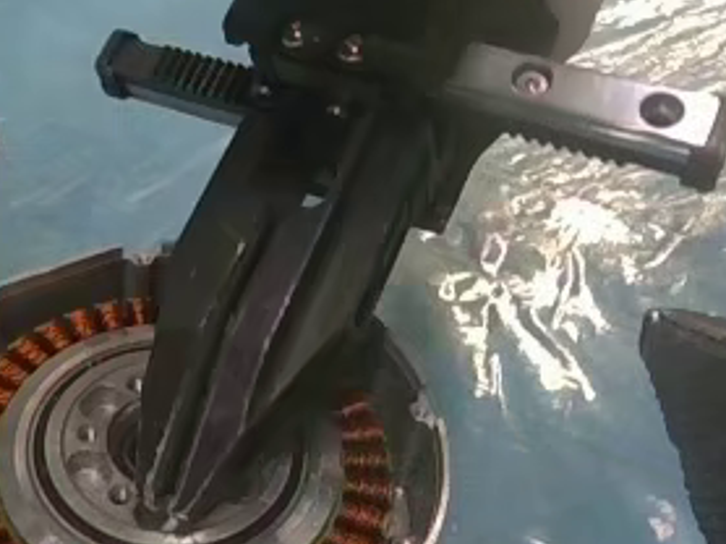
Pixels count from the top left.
How far is point 40,315 from where the picture was taken? Roughly is fine. 169 millimetres
Estimate the real-world distance between point 152,260 and point 724,1. Roughly is fine. 290 millimetres
which is deeper point 299,393 or point 724,1 point 724,1
Looking at this photo, is point 95,404 farther from the camera than point 552,323? True or false? false
Between point 299,393 and point 711,487, what's the distance? Roughly is fine. 71 millimetres
Please give distance of point 95,404 from point 40,315. Roughly is fine. 22 millimetres
